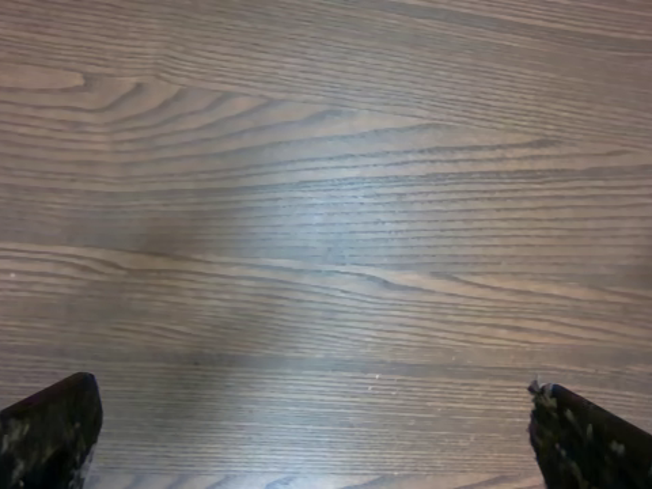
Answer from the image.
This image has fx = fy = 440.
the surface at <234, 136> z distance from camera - 330 mm.
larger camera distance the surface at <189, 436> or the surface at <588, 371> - The surface at <588, 371>.
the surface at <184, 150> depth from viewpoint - 325 mm.
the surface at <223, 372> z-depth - 330 mm.
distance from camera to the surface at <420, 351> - 355 mm.
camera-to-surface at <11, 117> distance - 306 mm.
